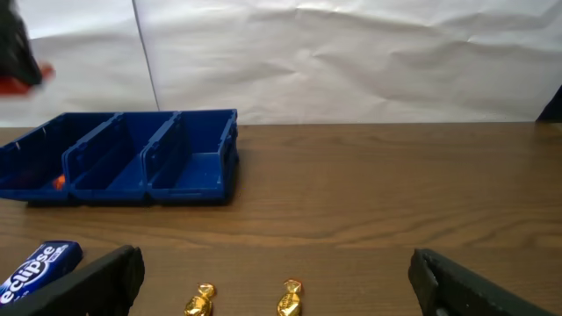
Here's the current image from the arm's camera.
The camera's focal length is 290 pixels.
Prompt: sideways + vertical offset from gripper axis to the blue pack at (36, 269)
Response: 23.5 cm to the left and 14.7 cm down

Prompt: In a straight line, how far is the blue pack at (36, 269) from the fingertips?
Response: Around 30.0 cm

